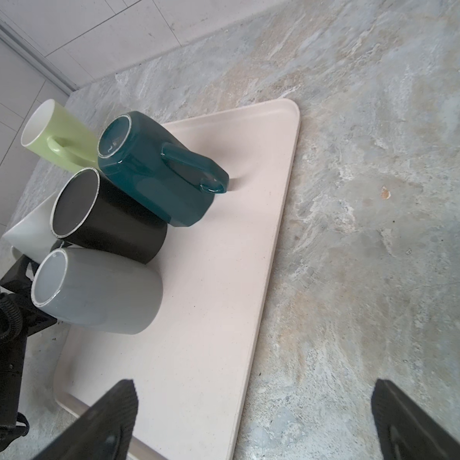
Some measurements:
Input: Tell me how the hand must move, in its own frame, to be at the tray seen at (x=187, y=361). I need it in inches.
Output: Left by 2.8 in, down by 5.3 in, forward by 5.0 in
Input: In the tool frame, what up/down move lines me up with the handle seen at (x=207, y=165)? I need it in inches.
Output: Up by 1.4 in
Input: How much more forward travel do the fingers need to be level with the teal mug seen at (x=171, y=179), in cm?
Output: 21.3 cm
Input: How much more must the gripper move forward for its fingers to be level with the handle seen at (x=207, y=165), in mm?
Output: 211 mm
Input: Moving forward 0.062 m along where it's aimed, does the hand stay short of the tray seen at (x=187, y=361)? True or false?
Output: True
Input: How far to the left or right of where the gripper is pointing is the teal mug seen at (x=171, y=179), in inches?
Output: Left by 3.5 in
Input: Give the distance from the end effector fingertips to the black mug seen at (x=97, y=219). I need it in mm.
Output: 253 mm
